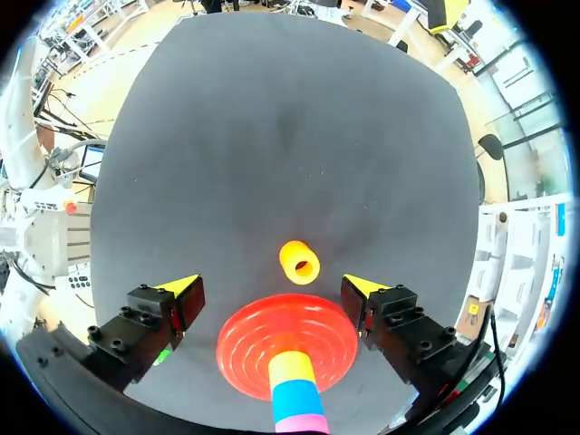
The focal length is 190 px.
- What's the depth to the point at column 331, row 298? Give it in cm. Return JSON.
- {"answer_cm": 19.2}
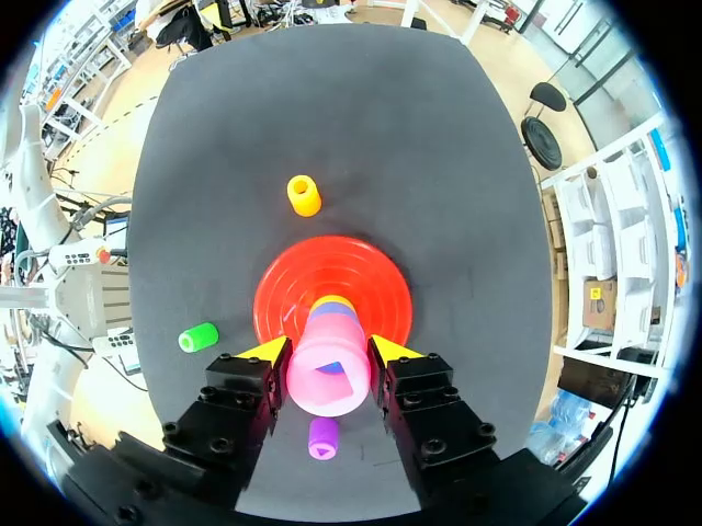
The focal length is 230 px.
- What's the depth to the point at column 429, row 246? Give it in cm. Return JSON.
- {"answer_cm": 25.5}
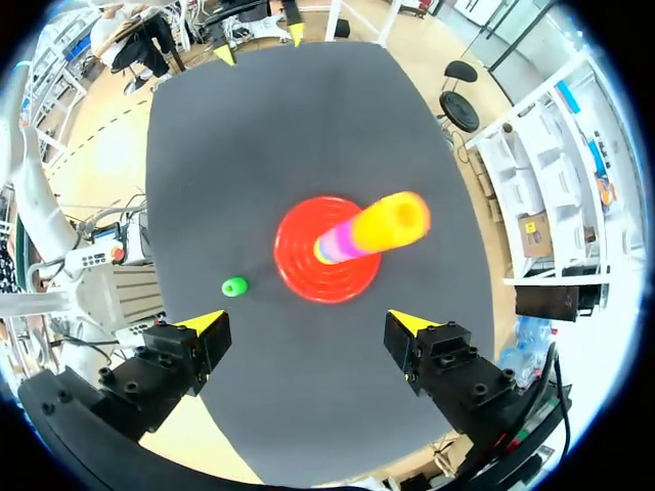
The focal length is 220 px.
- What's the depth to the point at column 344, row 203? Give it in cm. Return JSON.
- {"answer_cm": 34.3}
